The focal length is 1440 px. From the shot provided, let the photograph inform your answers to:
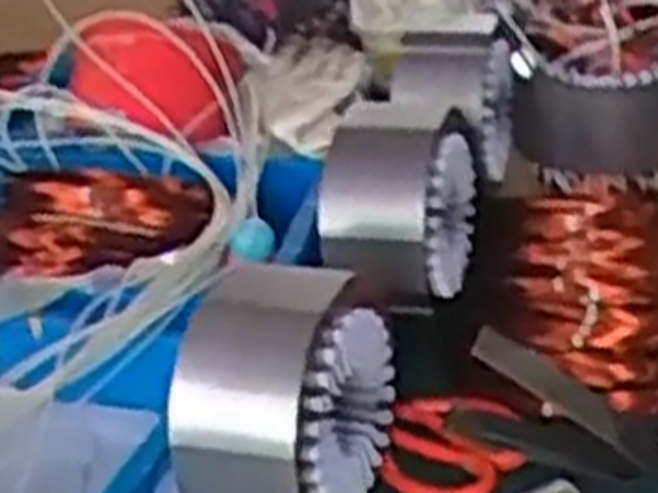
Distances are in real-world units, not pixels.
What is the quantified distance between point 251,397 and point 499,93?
0.460 metres

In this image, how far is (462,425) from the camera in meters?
0.888

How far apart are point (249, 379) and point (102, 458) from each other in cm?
14.5

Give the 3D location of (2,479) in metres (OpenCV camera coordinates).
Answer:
(-0.179, 0.128, 0.819)

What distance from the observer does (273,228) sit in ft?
3.192

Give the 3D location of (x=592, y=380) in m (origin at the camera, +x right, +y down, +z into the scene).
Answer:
(0.169, 0.087, 0.921)

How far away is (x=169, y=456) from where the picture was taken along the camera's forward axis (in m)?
0.778

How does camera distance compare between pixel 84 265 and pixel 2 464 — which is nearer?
pixel 2 464

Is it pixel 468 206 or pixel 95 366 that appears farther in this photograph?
pixel 468 206

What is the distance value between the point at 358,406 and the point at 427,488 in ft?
0.209

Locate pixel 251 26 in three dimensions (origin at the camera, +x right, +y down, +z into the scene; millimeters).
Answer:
(-79, -225, 1484)

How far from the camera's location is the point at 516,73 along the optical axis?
3.869 feet

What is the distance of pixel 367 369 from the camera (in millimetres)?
821

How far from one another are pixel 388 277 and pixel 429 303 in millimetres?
56

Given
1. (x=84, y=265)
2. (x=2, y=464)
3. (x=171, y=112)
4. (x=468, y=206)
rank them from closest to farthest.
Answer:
(x=2, y=464) < (x=84, y=265) < (x=468, y=206) < (x=171, y=112)

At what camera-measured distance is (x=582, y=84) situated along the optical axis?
3.647 ft

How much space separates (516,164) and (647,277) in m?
0.222

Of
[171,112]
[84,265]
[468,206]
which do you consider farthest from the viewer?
[171,112]

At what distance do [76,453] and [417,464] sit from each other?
0.648ft

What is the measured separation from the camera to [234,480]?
769 millimetres

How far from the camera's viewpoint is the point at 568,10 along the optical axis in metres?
1.213

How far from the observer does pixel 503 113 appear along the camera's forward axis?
1137 mm

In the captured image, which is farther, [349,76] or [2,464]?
[349,76]
